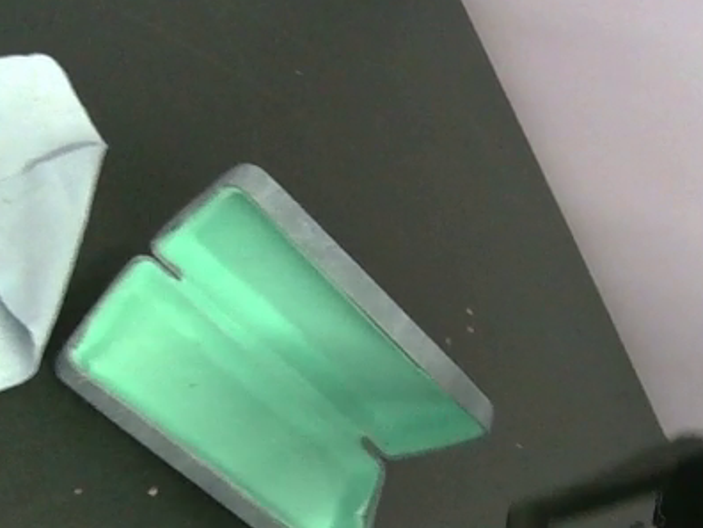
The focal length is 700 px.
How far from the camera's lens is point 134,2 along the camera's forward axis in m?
0.38

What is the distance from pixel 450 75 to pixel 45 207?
416mm

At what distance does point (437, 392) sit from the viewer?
12.29 inches

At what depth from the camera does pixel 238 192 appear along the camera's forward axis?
26.8 centimetres

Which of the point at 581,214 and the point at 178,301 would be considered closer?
the point at 178,301

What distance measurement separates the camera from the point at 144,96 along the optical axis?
0.36 metres

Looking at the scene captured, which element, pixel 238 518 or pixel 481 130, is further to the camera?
pixel 481 130

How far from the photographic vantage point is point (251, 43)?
438 mm

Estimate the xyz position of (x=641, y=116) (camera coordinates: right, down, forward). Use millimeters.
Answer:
(250, -126, 639)

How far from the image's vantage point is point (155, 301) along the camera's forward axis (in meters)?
0.30

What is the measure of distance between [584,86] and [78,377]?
552 millimetres

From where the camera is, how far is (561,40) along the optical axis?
0.67 meters

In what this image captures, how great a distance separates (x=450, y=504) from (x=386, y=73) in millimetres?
316

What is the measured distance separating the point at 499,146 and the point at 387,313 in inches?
14.60

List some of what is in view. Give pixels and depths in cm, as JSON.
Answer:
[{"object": "open green-lined case", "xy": [272, 376], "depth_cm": 33.7}]

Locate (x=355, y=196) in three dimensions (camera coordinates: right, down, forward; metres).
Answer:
(0.002, -0.042, 0.450)

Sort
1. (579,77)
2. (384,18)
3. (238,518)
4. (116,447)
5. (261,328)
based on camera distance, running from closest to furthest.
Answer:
(116,447)
(238,518)
(261,328)
(384,18)
(579,77)

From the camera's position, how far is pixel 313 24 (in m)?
0.50
